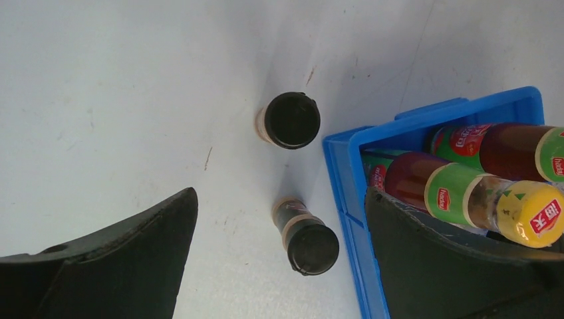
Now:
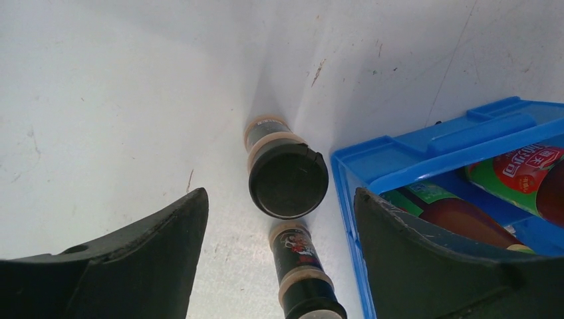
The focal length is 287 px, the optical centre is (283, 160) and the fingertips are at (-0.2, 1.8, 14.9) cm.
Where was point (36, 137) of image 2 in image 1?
[94, 114]
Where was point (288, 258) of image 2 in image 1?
[289, 213]
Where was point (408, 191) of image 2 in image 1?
[383, 154]
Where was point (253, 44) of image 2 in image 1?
[263, 53]
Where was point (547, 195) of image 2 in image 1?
[485, 152]
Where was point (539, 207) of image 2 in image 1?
[483, 164]
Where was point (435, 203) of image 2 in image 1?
[402, 154]
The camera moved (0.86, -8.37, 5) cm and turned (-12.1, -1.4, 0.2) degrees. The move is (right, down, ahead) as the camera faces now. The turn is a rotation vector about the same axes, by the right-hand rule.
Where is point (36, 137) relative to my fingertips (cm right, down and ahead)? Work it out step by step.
Same point in image 1: (94, 114)
Lens distortion: small
Corrected for the turn = (94, 114) rotated by (12.1, 1.4, -0.2) degrees = (93, 51)
Shift in y = 51 - 137 = -86 px
Pixels from centre = 51 - 160 = -109 px
Depth = (focal length * move down - pixels from centre * move ahead) / shift = (287 * (-8.37) - (-109) * 5) / (-86) = (-2402.19 - (-545)) / (-86) = -1857.19 / (-86) = 21.6 cm
Right of the camera ≈ -18.8 cm
Down from the camera ≈ -1.8 cm
From the fingertips = (right, down, depth) - fingertips = (-18.8, -1.8, 21.6) - (-0.2, 1.8, 14.9) = (-18.6, -3.6, 6.7) cm
Is that point where the fingertips would close? no
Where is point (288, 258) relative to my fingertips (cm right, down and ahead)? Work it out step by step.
Same point in image 1: (289, 213)
Lens distortion: small
Corrected for the turn = (289, 213) rotated by (12.1, 1.4, -0.2) degrees = (296, 152)
Shift in y = 152 - 258 = -106 px
Pixels from centre = 152 - 160 = -8 px
Depth = (focal length * move down - pixels from centre * move ahead) / shift = (287 * (-8.37) - (-8) * 5) / (-106) = (-2402.19 - (-40)) / (-106) = -2362.19 / (-106) = 22.3 cm
Right of the camera = (x - centre x) * depth / focal length = (288 - 283) * 22.3 / 287 = 0.4 cm
Down from the camera = (y - centre y) * depth / focal length = (258 - 160) * 22.3 / 287 = 7.6 cm
From the fingertips = (right, down, depth) - fingertips = (0.4, 7.6, 22.3) - (-0.2, 1.8, 14.9) = (0.6, 5.8, 7.4) cm
Is that point where the fingertips would close? no
